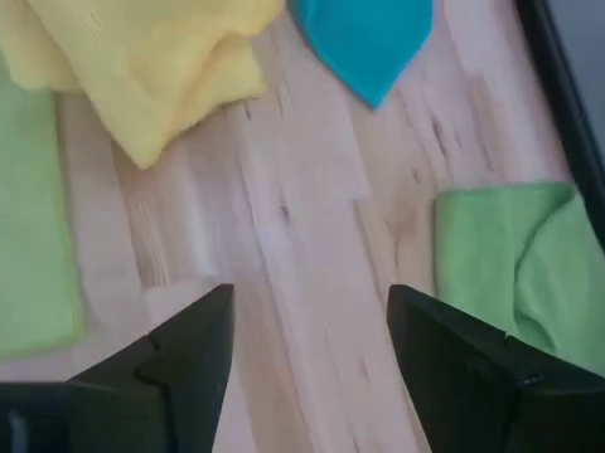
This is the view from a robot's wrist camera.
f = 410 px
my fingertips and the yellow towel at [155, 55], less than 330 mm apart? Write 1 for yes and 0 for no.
1
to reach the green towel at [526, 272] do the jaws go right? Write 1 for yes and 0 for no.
1
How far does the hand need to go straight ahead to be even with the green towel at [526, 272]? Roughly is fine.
Looks like 205 mm.
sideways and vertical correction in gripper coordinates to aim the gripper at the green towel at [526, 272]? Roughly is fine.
It's 196 mm to the right and 95 mm down.
